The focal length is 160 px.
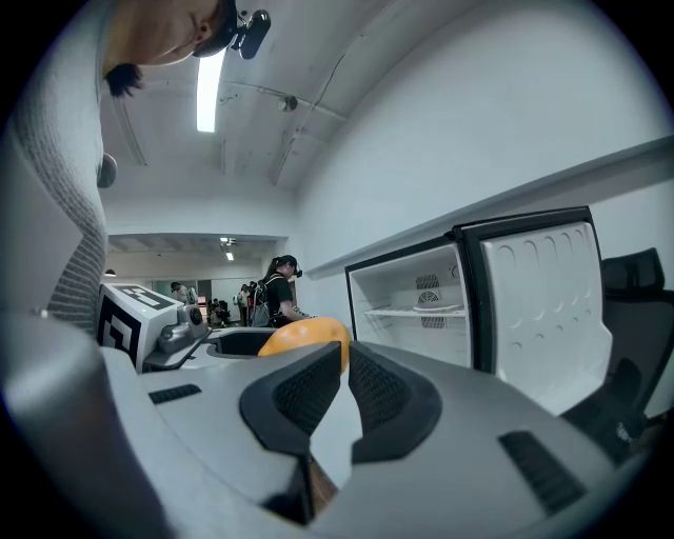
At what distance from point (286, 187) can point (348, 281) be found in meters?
2.905

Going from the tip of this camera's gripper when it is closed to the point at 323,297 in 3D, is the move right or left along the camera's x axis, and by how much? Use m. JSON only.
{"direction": "left", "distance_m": 0.207}

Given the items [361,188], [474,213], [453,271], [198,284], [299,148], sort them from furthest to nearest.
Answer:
[198,284]
[299,148]
[361,188]
[474,213]
[453,271]

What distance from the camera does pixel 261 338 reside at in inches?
6.44

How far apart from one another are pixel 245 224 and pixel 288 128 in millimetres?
1579

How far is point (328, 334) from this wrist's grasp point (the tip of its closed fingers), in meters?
0.031

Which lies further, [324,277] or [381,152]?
[324,277]

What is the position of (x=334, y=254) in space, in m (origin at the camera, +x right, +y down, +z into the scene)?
(-0.046, -0.138, 1.869)

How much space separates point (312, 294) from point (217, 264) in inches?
143.39

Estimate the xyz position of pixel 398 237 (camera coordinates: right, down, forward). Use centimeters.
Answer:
(48.0, -22.7, 120.9)

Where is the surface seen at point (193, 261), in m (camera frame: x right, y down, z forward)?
(-4.348, -0.128, 3.785)

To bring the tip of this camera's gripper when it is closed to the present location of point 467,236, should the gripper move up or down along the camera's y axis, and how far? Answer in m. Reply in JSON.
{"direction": "up", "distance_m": 0.104}

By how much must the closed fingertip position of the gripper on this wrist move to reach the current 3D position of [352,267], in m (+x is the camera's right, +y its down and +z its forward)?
(0.057, -0.046, 0.462)

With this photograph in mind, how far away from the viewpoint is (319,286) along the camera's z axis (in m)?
2.419

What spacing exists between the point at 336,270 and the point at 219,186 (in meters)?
2.364

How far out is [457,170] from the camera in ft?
2.460

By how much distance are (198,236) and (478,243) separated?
2.959 meters

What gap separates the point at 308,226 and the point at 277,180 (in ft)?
3.648

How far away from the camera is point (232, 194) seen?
2.210 m

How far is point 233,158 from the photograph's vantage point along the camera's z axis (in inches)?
76.61

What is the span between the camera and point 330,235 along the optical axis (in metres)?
1.942

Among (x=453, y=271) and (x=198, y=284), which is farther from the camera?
(x=198, y=284)

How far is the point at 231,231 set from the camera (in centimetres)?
213.3

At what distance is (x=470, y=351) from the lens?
0.742 ft

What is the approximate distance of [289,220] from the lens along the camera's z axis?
2.723 m

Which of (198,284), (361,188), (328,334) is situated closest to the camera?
(328,334)

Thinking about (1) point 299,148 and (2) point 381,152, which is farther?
(1) point 299,148
